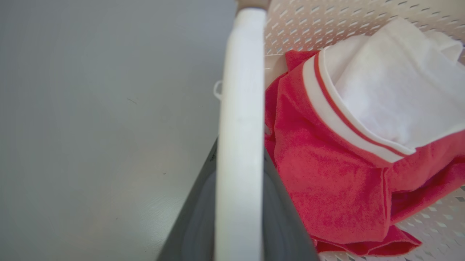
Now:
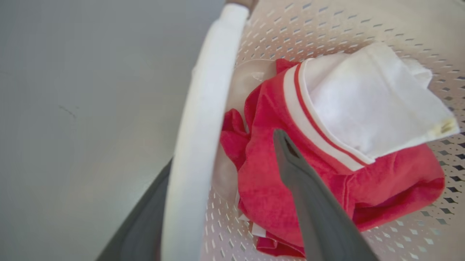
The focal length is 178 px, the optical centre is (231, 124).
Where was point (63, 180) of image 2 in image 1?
[135, 145]
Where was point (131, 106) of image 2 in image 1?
[173, 98]
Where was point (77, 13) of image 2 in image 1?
[142, 50]
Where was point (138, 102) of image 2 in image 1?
[177, 95]
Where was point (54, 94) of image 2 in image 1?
[131, 94]
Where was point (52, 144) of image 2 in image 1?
[129, 122]
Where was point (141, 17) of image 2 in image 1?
[176, 49]
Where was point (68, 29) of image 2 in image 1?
[138, 58]
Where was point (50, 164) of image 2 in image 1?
[128, 135]
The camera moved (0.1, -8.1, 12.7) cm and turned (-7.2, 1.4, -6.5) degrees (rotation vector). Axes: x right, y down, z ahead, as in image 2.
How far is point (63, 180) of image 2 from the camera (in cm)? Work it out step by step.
Same point in image 1: (135, 145)
Lens distortion: too large to triangulate
Depth by eye ≈ 17.8 cm
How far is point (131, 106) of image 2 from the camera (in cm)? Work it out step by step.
Same point in image 1: (173, 98)
Lens distortion: small
Without the rotation = (173, 98) rotated by (7.2, -1.4, 6.5) degrees = (171, 67)
Parallax in x = 171 − 131 = 40 px
Pixels from centre = 171 − 231 = -60 px
Depth = (focal length × move right − pixels from centre × move ahead) ÷ parallax = (178 × 0.1 − (-60) × 12.7) ÷ 40 = (17.8 − (-762)) ÷ 40 = 779.8 ÷ 40 = 19.5 cm
